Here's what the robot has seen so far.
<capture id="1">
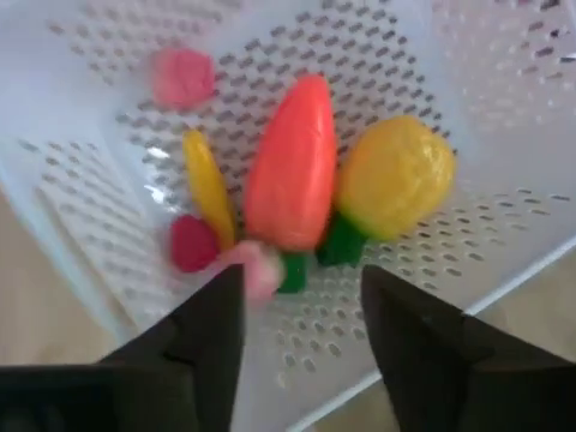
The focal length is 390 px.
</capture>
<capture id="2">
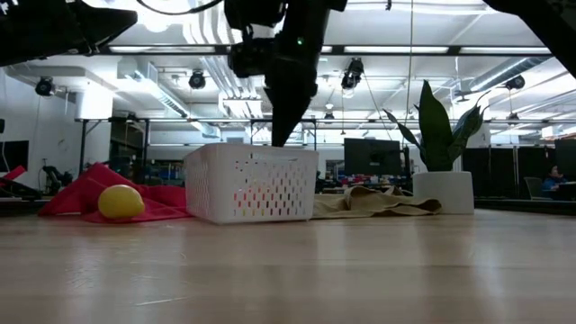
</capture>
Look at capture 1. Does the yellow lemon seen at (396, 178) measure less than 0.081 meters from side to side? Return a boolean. true
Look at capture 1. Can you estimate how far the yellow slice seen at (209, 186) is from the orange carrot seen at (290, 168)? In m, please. The orange carrot seen at (290, 168) and the yellow slice seen at (209, 186) sit about 0.041 meters from each other.
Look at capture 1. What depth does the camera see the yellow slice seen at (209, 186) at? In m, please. Along the camera's viewing axis, the yellow slice seen at (209, 186) is 0.180 meters out.
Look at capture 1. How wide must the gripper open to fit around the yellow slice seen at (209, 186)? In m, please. Side to side, the width of the yellow slice seen at (209, 186) is about 0.016 meters.
